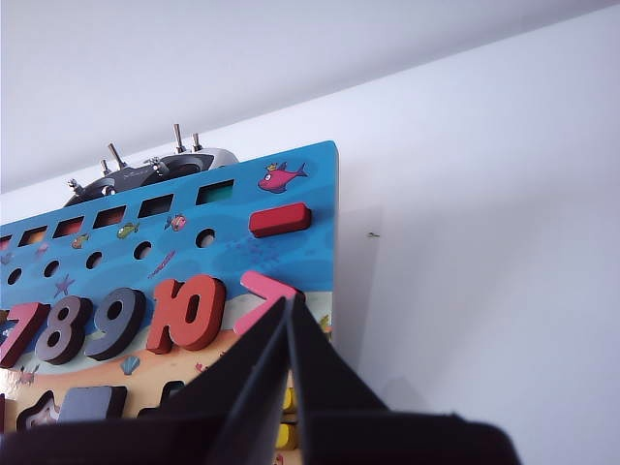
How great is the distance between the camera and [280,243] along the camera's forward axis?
21.9 centimetres

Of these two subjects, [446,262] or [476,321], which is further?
[446,262]

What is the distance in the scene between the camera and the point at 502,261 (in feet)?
0.726

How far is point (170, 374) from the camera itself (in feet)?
0.671

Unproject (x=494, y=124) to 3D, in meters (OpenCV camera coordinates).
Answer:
(0.130, -0.077, 0.320)

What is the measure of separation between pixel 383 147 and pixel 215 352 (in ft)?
0.728

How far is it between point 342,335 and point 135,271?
0.401ft

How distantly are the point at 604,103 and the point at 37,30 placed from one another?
1.938 ft

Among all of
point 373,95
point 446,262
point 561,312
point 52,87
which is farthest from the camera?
point 52,87

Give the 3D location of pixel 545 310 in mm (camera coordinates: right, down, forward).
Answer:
(100, 35, 192)

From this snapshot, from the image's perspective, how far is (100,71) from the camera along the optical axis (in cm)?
54.8

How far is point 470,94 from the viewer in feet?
1.219

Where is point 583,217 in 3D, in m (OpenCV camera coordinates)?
(0.135, -0.007, 0.223)

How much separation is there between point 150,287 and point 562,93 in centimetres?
30.8

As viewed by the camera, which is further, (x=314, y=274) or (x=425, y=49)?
(x=425, y=49)

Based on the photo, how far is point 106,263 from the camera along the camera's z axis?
0.864ft

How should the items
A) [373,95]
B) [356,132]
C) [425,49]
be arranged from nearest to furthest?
[356,132] < [373,95] < [425,49]

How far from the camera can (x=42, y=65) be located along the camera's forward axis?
552mm

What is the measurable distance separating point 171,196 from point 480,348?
0.195 meters

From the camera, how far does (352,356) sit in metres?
0.210

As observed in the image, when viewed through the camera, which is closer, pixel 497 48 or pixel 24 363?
pixel 24 363

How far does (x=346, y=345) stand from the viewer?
21.7 cm

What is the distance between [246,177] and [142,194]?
3.03 inches
